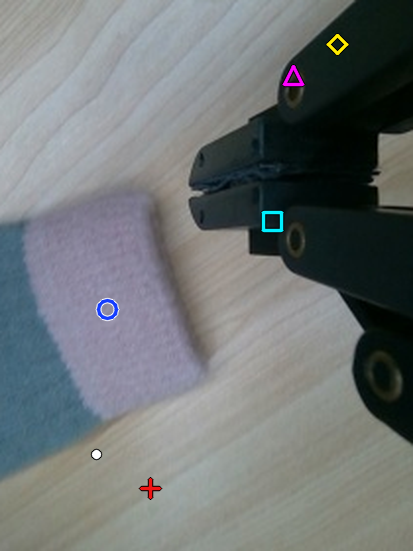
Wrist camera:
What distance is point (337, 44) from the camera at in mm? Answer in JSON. {"value_mm": 56}
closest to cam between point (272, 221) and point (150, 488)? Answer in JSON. {"value": "point (272, 221)"}
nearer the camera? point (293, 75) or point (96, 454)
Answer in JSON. {"value": "point (293, 75)"}
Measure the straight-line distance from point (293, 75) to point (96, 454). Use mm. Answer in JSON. {"value_mm": 178}
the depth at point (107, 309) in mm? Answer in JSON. {"value_mm": 163}
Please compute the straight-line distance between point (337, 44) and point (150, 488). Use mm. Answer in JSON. {"value_mm": 188}
